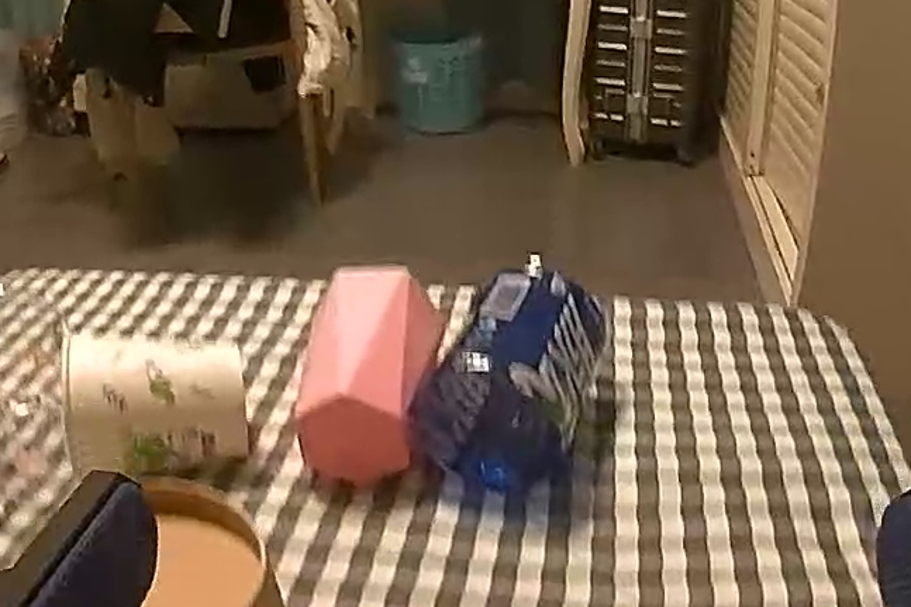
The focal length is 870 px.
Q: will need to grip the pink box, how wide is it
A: 5.2 centimeters
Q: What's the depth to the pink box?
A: 38.5 centimeters
